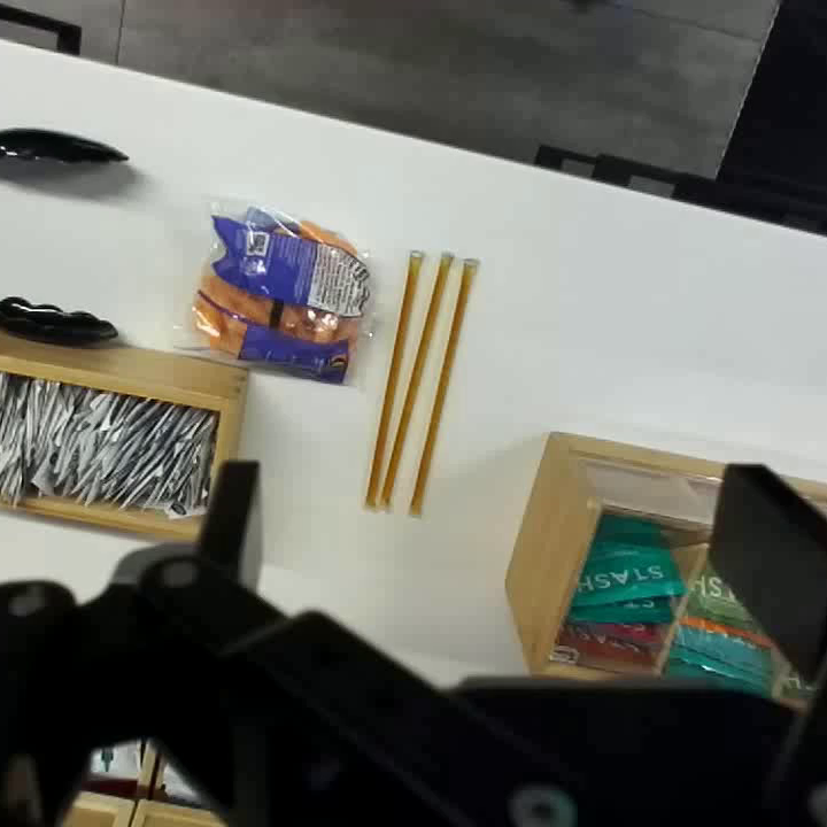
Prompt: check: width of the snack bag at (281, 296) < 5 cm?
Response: No.

